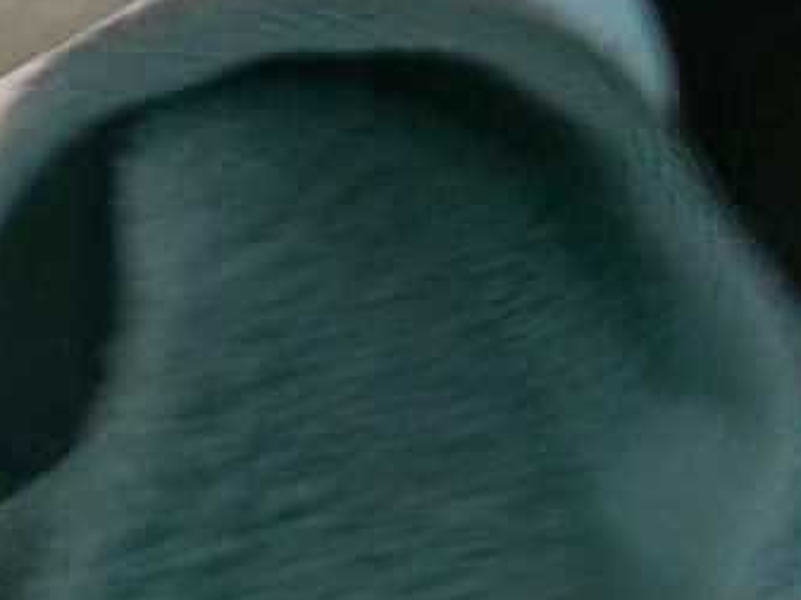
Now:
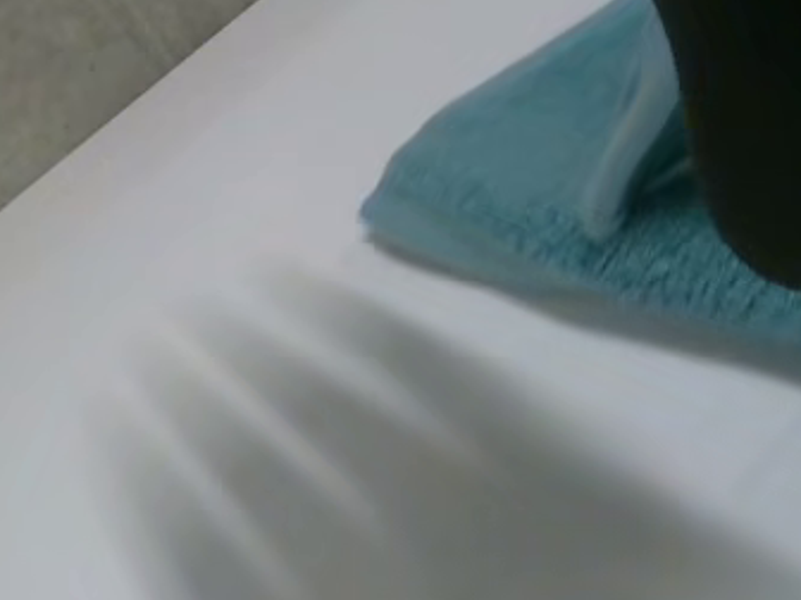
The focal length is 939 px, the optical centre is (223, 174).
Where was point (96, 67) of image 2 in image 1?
out of view
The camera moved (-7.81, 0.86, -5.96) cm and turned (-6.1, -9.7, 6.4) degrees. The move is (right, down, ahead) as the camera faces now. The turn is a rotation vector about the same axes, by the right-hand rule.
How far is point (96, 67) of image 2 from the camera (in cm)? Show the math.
In image 1: out of view, so can't triangulate
Depth by eye ≈ 66.2 cm
